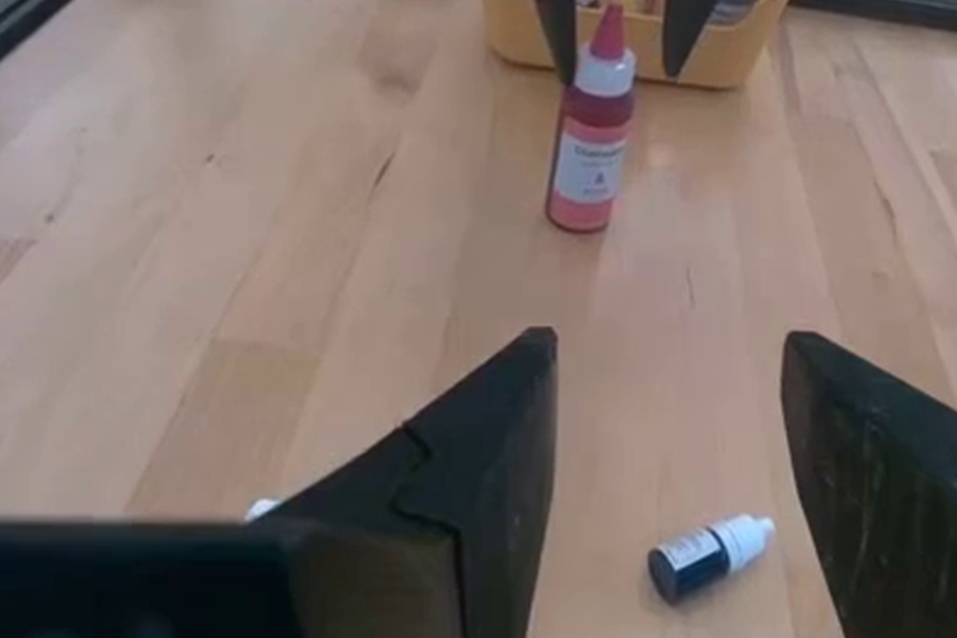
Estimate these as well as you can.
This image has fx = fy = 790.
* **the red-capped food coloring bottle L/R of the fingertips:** Left.
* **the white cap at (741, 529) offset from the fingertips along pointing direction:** 13.1 cm.
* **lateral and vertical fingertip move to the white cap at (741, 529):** Right 4.0 cm, down 13.8 cm.
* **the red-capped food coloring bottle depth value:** 36.1 cm.
